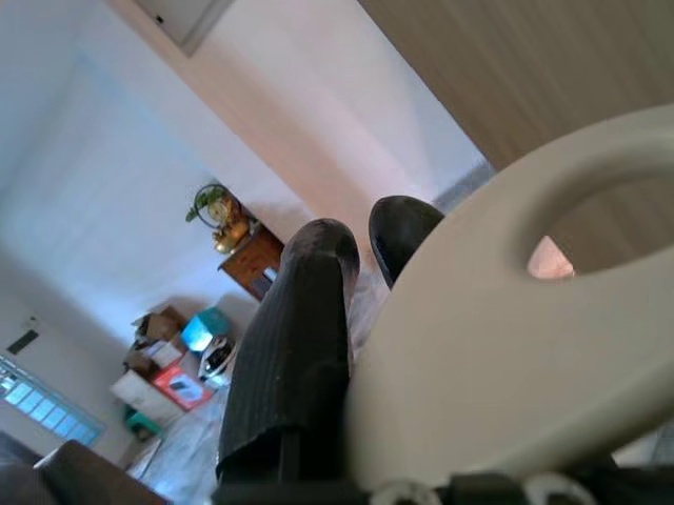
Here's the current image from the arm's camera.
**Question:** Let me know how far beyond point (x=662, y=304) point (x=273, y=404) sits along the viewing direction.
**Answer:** 2.5 cm.

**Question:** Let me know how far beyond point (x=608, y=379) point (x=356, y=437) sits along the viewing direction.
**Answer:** 2.2 cm.

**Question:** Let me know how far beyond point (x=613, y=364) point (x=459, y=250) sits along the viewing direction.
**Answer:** 3.9 cm.

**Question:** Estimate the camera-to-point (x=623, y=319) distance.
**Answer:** 6.9 cm.

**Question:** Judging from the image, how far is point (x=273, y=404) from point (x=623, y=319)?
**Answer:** 6.9 cm.

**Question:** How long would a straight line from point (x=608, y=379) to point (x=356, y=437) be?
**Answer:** 4.7 cm.

